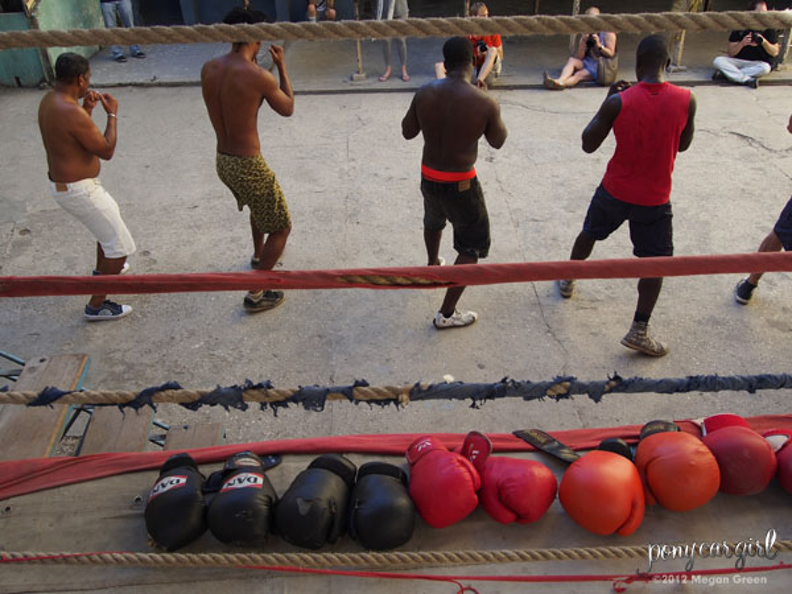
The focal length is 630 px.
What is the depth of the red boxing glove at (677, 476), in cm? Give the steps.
Edge pixels: (635, 466), (719, 466)
Real span ~ 27.4 cm
Span in pixels = 719 - 635 = 84 px
Depth = focal length * real span / span in pixels = 630 * 27.4 / 84 = 205.5 cm
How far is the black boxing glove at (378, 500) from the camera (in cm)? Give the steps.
Edge pixels: (381, 461), (381, 551)
Real span ~ 28.5 cm
Span in pixels = 551 - 461 = 90 px
Depth = focal length * real span / span in pixels = 630 * 28.5 / 90 = 199.5 cm
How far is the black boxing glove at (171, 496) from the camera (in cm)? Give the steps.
Edge pixels: (175, 455), (175, 550)
Real span ~ 30.5 cm
Span in pixels = 550 - 455 = 95 px
Depth = focal length * real span / span in pixels = 630 * 30.5 / 95 = 202.3 cm
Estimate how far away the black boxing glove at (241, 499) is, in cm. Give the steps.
Edge pixels: (242, 452), (242, 546)
Real span ~ 29.6 cm
Span in pixels = 546 - 452 = 94 px
Depth = focal length * real span / span in pixels = 630 * 29.6 / 94 = 198.4 cm
